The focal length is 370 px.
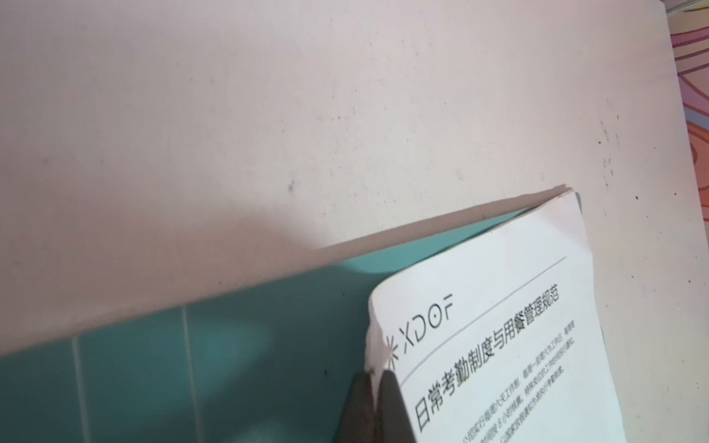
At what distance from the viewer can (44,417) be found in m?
0.08

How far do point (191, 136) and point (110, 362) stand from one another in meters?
0.05

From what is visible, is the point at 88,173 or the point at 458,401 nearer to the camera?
the point at 88,173

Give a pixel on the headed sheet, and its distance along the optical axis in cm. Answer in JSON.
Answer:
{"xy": [495, 378], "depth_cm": 16.3}

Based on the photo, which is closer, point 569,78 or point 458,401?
point 458,401

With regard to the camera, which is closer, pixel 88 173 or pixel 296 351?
pixel 88 173

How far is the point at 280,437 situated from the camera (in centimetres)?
10.7

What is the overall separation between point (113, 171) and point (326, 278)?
0.06m

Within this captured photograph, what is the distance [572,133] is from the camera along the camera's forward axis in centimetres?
24.0

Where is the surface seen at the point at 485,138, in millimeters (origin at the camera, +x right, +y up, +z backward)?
(64, 38, -177)

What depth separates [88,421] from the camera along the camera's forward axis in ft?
0.27

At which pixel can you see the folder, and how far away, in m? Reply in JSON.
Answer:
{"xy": [234, 378], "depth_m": 0.100}

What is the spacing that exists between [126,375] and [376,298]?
7.0cm

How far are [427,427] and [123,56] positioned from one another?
13.9 centimetres

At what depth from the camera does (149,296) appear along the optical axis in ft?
0.29

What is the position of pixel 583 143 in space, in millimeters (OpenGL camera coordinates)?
(159, 51, -250)

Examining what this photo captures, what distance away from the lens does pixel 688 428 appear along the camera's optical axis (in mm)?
340

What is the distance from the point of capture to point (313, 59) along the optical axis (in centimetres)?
11.8

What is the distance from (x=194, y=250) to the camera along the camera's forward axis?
95 millimetres
